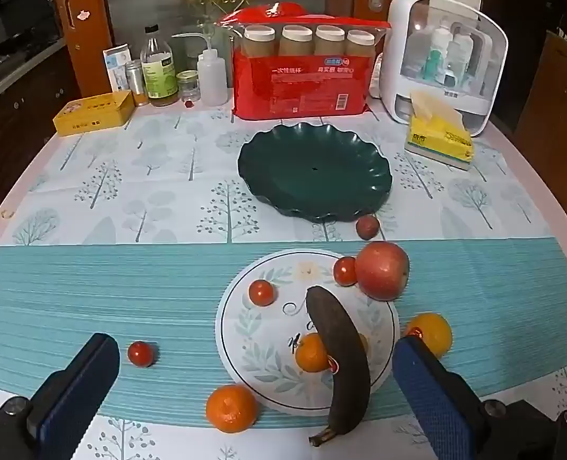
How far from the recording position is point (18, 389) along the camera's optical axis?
9.74 inches

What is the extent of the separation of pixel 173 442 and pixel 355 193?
402 millimetres

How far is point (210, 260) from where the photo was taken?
394 mm

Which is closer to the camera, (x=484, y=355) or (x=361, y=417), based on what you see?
(x=361, y=417)

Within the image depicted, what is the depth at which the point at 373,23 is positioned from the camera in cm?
52.9

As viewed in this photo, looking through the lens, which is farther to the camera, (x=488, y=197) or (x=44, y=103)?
(x=44, y=103)

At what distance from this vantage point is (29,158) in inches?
51.00

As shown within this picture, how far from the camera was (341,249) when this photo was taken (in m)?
0.416

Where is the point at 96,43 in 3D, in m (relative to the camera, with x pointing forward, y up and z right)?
(0.621, 0.479, -0.452)

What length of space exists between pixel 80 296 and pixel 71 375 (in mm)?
332

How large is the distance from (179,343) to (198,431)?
0.320 ft

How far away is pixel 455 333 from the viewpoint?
0.337 metres

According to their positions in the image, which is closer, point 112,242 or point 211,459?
point 211,459

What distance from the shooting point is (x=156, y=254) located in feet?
1.295

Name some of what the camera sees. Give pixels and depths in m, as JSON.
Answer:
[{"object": "tissue box", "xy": [440, 137], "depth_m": 0.543}, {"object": "small orange", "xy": [311, 353], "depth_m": 0.287}, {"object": "mandarin", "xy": [231, 408], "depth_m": 0.244}, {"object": "white floral plate", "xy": [254, 347], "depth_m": 0.320}, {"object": "empty dark green plate", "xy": [315, 174], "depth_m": 0.507}, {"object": "dark overripe banana", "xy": [342, 357], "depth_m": 0.263}]

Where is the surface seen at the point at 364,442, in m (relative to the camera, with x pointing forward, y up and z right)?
(0.255, -0.199, 0.082)

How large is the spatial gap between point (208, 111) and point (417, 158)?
0.440 m

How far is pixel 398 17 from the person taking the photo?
51.9cm
